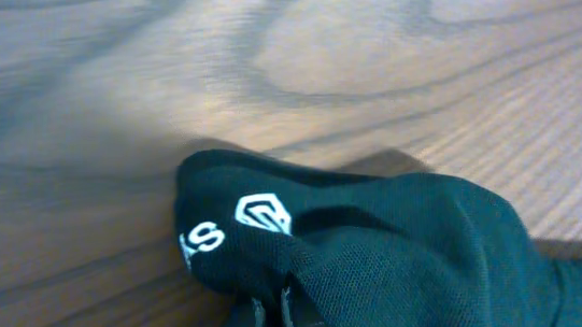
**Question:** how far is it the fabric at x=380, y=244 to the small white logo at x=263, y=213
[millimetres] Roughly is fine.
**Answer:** 36 millimeters

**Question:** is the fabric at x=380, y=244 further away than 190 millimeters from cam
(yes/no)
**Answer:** no

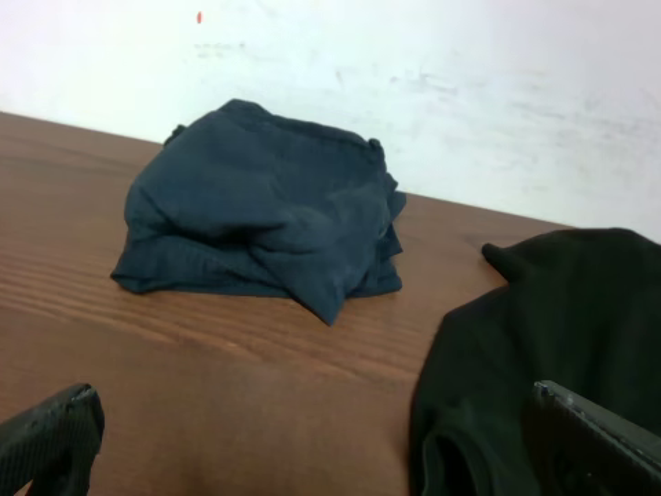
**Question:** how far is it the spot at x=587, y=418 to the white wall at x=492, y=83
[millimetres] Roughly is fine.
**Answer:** 535 millimeters

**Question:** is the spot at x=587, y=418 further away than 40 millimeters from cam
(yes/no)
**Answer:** yes

